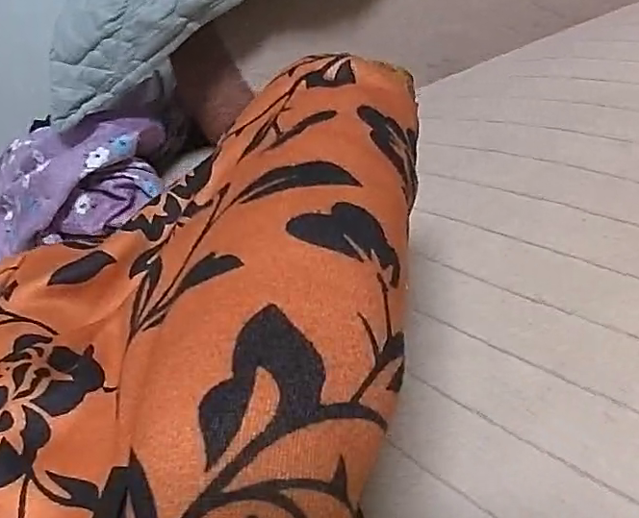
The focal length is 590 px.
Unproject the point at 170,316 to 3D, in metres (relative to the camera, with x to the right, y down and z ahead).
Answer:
(-0.031, 0.012, 0.119)

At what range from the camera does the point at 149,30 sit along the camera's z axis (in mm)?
545

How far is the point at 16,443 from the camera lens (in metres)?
0.148

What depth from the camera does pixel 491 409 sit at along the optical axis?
248 mm

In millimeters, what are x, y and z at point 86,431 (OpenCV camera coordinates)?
(-63, 47, 147)

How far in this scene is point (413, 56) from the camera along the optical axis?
1.880 feet

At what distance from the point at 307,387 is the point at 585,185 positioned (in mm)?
287

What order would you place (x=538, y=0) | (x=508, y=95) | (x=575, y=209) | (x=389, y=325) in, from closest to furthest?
(x=389, y=325) < (x=575, y=209) < (x=508, y=95) < (x=538, y=0)

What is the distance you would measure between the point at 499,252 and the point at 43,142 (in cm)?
57.2

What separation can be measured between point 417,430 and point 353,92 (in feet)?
0.492

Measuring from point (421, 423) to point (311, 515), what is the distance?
18.8cm

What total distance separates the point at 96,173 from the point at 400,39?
0.350 metres

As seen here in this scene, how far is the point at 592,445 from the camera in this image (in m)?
0.209

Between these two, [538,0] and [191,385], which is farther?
[538,0]

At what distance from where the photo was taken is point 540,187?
346 millimetres

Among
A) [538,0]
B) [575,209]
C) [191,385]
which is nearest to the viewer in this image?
[191,385]

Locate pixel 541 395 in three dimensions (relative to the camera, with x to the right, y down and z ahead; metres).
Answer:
(0.098, 0.056, 0.240)

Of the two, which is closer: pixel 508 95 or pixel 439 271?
pixel 439 271

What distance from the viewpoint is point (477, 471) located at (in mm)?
227

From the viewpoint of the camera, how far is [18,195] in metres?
0.651

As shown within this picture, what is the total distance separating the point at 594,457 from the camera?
0.204 meters

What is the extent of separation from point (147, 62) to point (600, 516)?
0.559m

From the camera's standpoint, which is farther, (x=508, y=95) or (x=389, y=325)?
(x=508, y=95)
